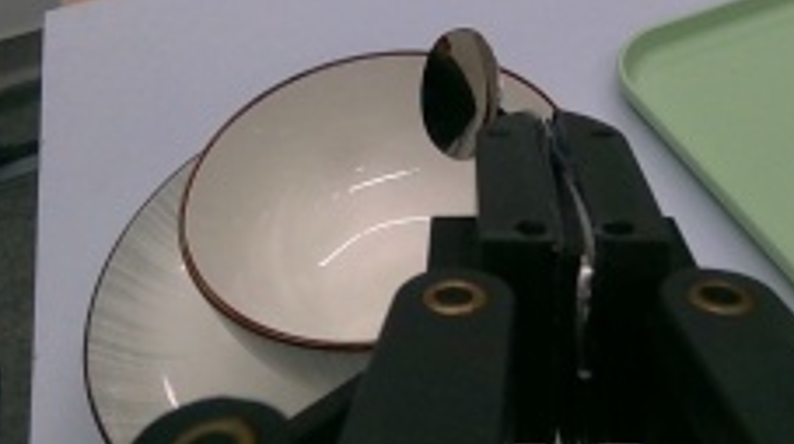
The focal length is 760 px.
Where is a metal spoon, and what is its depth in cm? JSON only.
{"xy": [459, 89], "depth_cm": 18.8}
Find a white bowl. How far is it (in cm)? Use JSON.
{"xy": [320, 215], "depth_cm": 26.1}
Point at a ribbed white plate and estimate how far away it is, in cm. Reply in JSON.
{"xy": [134, 333], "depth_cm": 24.2}
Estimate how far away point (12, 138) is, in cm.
134.5
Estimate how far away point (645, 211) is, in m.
0.086
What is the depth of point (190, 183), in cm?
22.3
